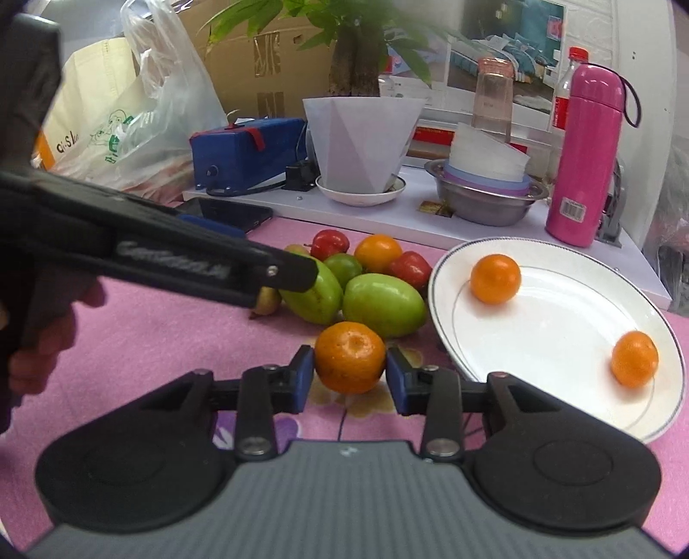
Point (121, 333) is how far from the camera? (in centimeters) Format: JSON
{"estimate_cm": 19.9}
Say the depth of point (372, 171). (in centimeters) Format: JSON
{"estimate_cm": 31.3}
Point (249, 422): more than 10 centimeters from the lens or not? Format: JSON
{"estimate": false}
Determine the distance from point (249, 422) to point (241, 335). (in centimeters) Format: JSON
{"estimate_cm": 14.9}
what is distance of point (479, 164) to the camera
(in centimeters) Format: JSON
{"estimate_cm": 29.5}
